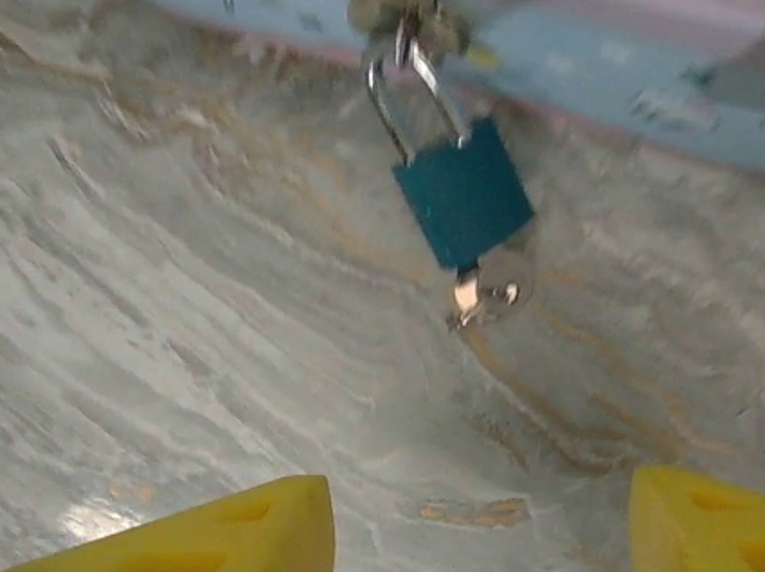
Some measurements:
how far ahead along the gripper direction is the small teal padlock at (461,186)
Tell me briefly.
The small teal padlock at (461,186) is 6.4cm ahead.

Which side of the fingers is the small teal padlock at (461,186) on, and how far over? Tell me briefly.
About 0.3cm left.

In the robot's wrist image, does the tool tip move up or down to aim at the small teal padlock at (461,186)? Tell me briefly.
Up in the wrist-cam view.

